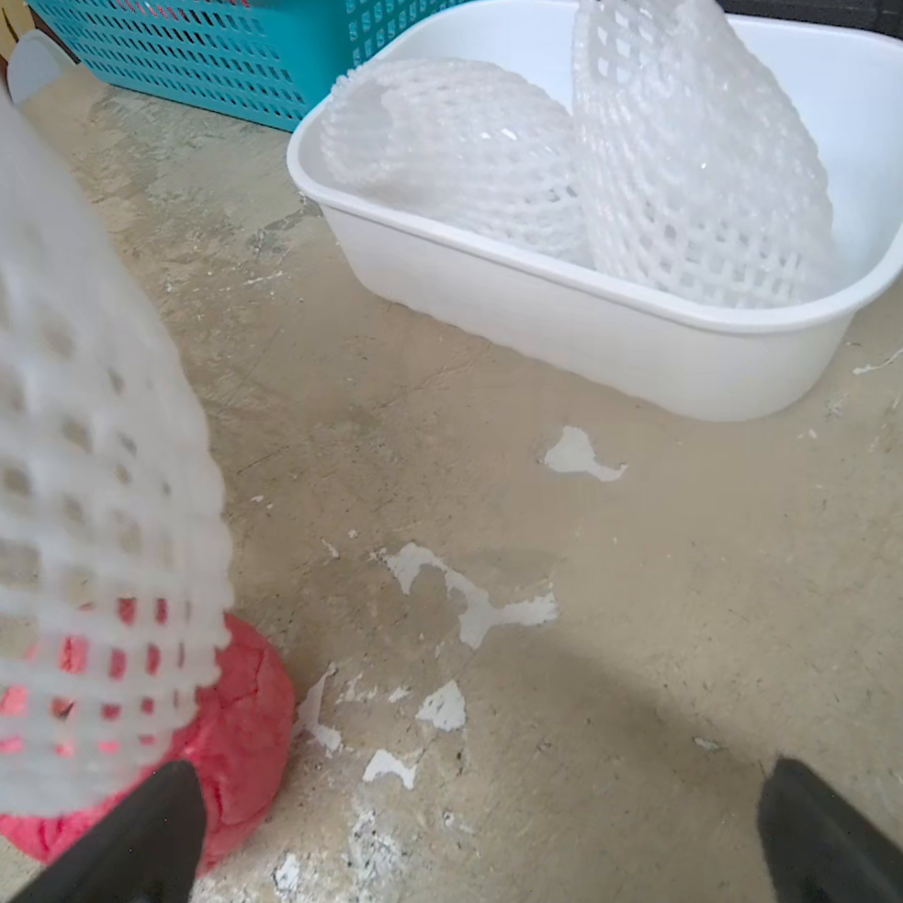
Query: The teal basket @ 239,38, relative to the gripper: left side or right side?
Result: Looks like left.
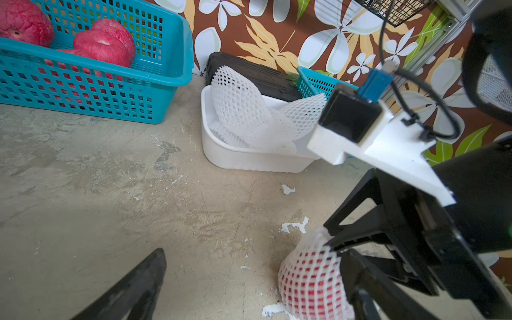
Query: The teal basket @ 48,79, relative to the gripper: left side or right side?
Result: Looks like left.
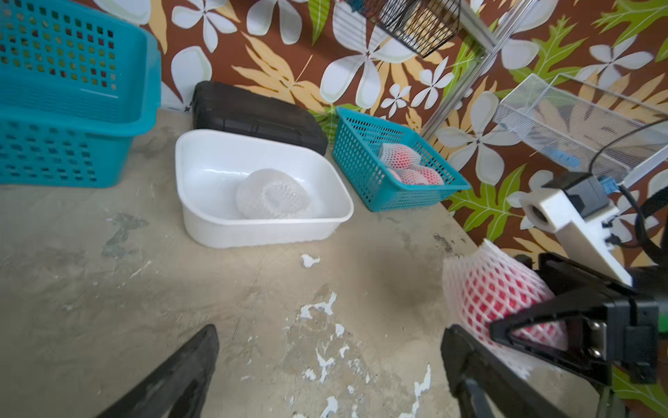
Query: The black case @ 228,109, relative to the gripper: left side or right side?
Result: Looks like left.
